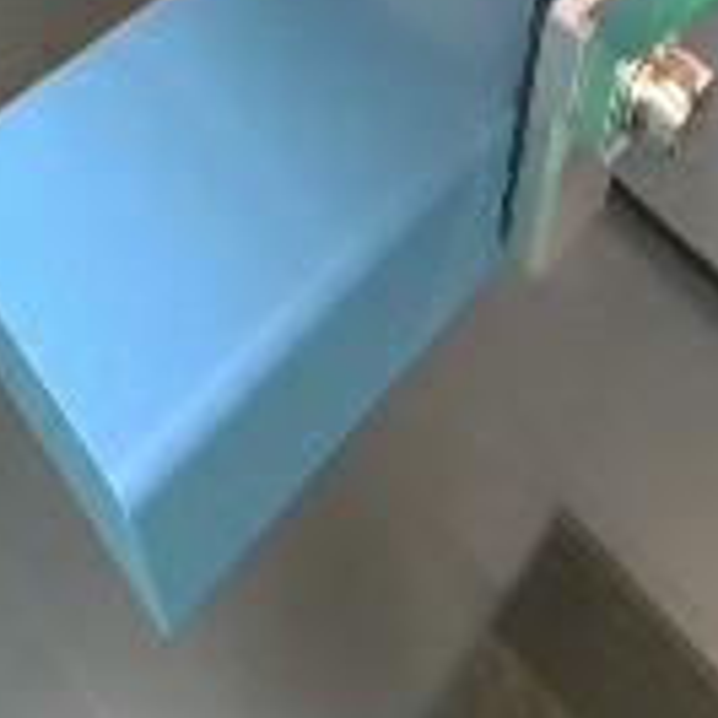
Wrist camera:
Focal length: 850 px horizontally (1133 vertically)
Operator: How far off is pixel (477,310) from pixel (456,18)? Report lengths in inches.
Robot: Looks like 8.3in.
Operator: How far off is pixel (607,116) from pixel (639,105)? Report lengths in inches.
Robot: Looks like 0.2in.
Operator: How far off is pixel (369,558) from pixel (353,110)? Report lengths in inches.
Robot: Looks like 7.7in.
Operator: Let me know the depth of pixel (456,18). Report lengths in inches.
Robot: That's 5.2in.
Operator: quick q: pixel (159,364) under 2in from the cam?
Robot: no
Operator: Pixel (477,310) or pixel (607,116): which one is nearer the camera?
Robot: Pixel (607,116) is nearer.
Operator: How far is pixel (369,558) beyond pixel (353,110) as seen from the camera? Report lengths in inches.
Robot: Estimated 7.0in.
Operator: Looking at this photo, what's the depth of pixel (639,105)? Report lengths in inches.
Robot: Close to 4.6in.
